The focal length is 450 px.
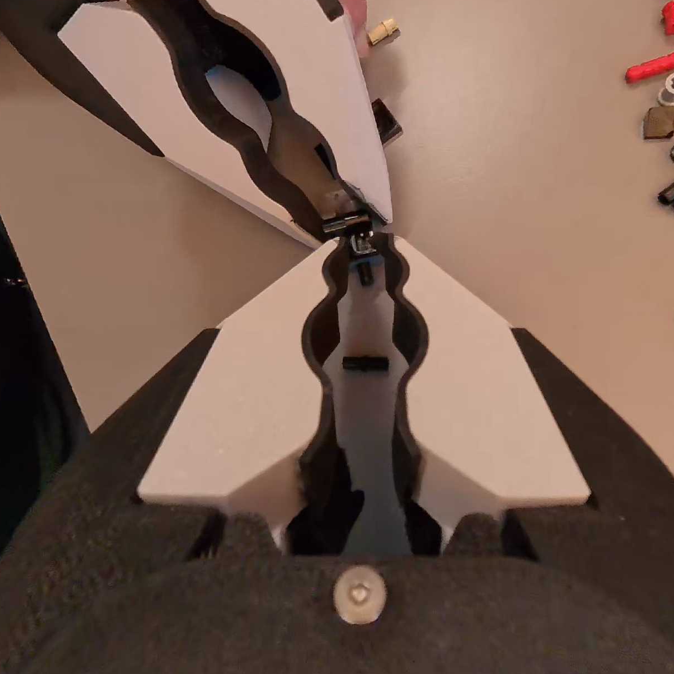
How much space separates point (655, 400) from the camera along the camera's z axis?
0.131 m

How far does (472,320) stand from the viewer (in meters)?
0.095

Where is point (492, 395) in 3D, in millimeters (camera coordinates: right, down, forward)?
(28, 9, 79)

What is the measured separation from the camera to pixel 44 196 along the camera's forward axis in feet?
0.739

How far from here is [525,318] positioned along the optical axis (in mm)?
145

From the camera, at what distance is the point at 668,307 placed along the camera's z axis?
0.130m

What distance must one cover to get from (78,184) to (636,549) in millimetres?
250

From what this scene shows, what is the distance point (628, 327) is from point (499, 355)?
76mm

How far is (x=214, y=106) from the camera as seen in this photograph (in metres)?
0.137

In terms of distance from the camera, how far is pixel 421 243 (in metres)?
0.158

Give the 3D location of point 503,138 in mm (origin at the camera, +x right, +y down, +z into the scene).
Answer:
(60, -72, 148)

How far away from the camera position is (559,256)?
141 millimetres

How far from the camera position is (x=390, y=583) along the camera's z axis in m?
0.054

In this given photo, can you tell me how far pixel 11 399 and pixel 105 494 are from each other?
0.847 ft

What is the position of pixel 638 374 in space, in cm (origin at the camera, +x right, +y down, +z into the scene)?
(9.3, 1.0, 13.3)
